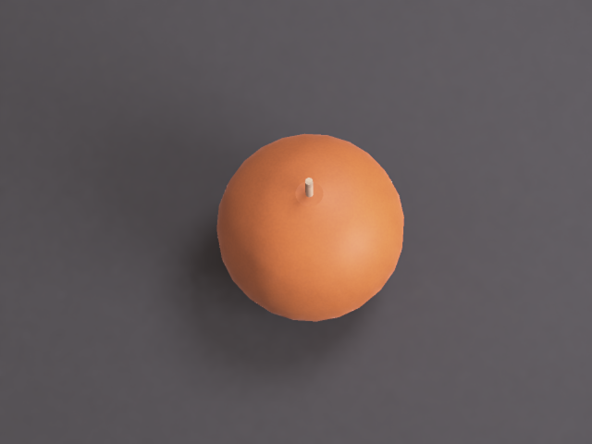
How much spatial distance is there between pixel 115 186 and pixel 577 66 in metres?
0.17

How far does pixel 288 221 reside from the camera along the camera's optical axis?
69.3 centimetres

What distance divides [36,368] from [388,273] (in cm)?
12.6

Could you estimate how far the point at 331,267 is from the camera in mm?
695

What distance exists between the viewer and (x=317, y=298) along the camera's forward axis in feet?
2.30

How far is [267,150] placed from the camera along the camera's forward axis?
2.336 ft

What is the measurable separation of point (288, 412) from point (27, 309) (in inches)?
3.86

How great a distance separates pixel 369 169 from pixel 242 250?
0.163 feet

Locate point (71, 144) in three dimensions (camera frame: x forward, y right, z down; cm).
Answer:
(76.8, -8.0, -2.8)

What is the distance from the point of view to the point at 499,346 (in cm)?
73.6

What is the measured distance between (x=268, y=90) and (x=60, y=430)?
0.477 feet

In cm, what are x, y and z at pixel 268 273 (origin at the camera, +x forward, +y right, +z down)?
(69.8, -0.9, 1.7)

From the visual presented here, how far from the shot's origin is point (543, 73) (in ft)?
2.54

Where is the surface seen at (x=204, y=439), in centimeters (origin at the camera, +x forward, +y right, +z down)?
(72.5, -3.1, 7.4)

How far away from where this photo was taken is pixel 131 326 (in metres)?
0.74

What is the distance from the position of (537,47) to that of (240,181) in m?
0.14

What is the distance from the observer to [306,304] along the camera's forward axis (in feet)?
2.31

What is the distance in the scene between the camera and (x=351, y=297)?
0.71m
